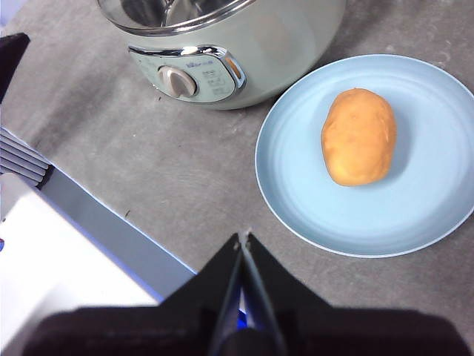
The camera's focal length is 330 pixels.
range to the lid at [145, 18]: 39.3 centimeters
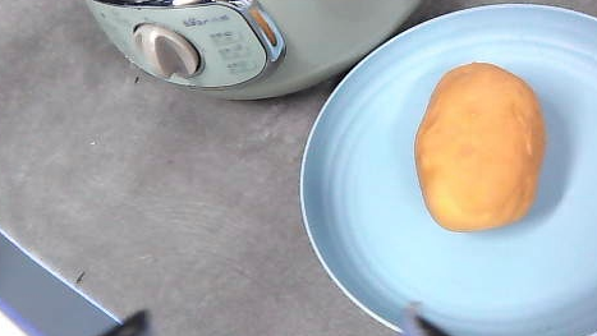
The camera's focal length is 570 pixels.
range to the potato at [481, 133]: 27.1 centimeters
